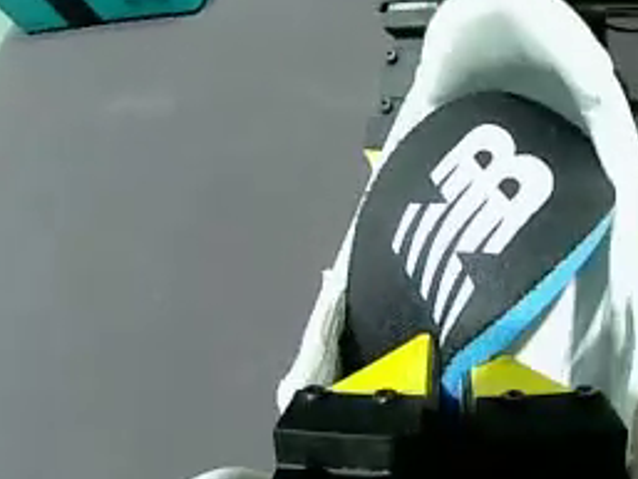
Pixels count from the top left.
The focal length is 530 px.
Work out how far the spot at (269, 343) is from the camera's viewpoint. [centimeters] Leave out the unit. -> 24.4
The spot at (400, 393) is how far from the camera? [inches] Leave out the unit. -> 4.0
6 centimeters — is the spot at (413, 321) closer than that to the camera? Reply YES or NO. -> NO
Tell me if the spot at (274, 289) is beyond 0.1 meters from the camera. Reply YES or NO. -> YES
